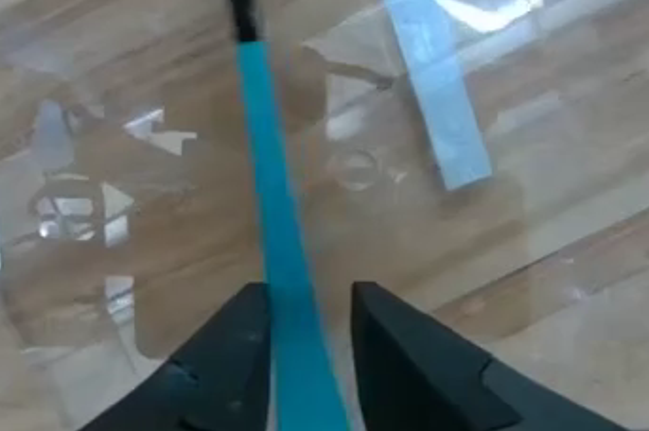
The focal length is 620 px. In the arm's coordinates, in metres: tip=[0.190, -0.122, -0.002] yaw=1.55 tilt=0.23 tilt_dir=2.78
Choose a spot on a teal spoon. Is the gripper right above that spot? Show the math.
Teal spoon: pixel (275, 201)
Spot straight below the gripper: (312, 304)
Gap right in the image ≈ -0.006 m
Gap up in the image ≈ 0.019 m
Image right, in the arm's axes = (cos(yaw), sin(yaw)) = (cos(1.55), sin(1.55)) = (0.021, 1.000)
Image up, in the arm's axes = (-sin(yaw), cos(yaw)) = (-1.000, 0.021)
Move = gap right × image right + gap up × image up = -0.006 × (0.021, 1.000) + 0.019 × (-1.000, 0.021) = (-0.019, -0.006) m
New position = tip + move = (0.190, -0.122) + (-0.019, -0.006) = (0.171, -0.128) m
Length of the move = √((-0.019)² + (-0.006)²) = 0.01992 m
Lined up (within 0.02 m)? 0.01992 < 0.02, so yes
